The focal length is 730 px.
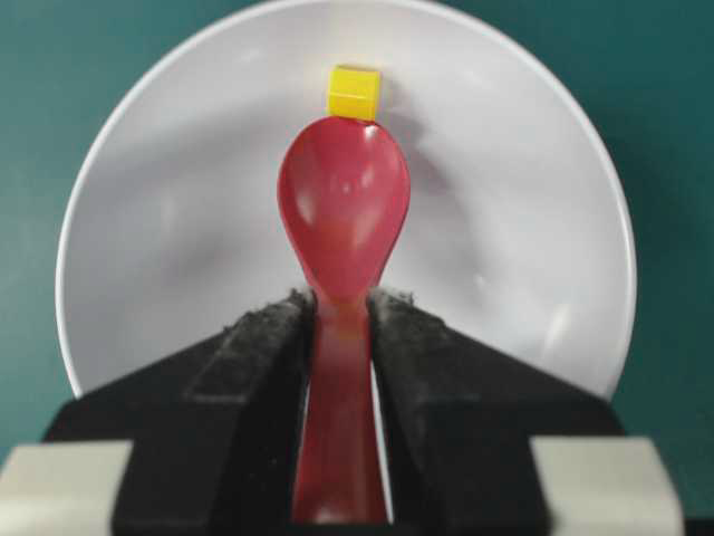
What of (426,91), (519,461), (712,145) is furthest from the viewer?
(712,145)

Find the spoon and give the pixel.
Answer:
(344, 206)

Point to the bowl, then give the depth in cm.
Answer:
(169, 223), 22.7 cm

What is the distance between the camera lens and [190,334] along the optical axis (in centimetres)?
22.9

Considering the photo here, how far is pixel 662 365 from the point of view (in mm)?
241

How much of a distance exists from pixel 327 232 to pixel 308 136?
0.103 ft

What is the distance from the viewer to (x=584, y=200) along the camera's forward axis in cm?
19.4

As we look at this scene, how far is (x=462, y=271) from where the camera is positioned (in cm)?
23.6

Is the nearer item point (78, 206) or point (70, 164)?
point (78, 206)

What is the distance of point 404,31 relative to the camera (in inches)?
7.93

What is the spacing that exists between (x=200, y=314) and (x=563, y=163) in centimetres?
12.0

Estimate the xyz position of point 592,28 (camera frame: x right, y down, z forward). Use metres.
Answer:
(0.086, -0.090, 0.260)

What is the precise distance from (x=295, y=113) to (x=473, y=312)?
0.09m

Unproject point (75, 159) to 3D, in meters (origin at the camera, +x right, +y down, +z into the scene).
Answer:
(-0.107, -0.046, 0.280)

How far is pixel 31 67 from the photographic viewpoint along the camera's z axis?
28.9cm

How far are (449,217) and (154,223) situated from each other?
0.307 ft

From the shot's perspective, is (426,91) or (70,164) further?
(70,164)

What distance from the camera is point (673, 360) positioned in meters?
0.24

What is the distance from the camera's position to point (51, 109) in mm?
285
